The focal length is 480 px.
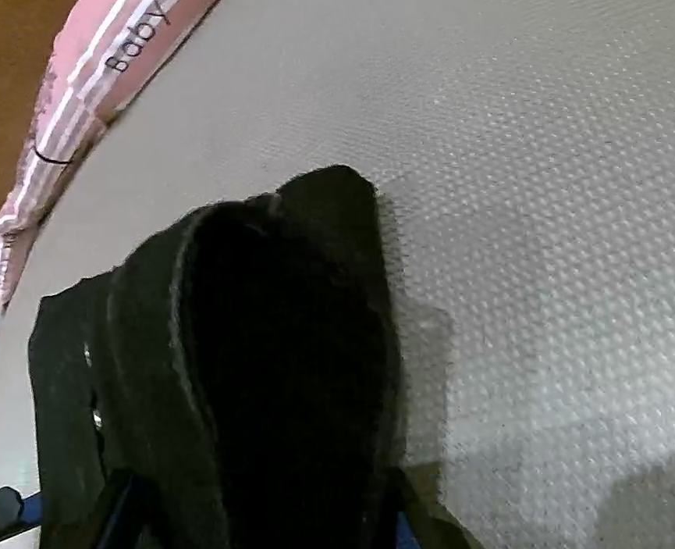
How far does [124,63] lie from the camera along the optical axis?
0.41 meters

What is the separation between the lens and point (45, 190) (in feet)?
1.90

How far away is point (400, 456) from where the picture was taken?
115mm

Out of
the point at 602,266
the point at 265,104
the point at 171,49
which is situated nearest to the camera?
the point at 602,266

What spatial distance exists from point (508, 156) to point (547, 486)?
84 mm

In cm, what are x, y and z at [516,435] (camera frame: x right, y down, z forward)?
(4.1, 3.3, 9.7)

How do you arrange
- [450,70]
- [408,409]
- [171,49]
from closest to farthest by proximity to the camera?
[408,409] → [450,70] → [171,49]

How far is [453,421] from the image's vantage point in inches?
4.29

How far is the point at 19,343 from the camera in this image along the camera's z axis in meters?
0.56

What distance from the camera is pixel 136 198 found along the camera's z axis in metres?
0.33

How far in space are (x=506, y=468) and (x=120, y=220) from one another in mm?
336

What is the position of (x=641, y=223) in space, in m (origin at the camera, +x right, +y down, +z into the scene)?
(0.069, -0.014, 0.093)

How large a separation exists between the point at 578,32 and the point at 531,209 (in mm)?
62

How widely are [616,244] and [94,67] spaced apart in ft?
1.57

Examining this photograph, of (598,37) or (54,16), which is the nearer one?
(598,37)

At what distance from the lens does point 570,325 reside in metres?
0.10

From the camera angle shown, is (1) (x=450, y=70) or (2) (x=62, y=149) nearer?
(1) (x=450, y=70)

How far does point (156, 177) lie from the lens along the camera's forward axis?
316 mm

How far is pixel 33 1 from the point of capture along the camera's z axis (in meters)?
0.49

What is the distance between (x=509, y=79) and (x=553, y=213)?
49 mm

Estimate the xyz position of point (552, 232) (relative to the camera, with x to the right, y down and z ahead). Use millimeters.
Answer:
(52, -12, 109)

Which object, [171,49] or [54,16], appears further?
[54,16]

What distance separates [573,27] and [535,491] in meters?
0.13
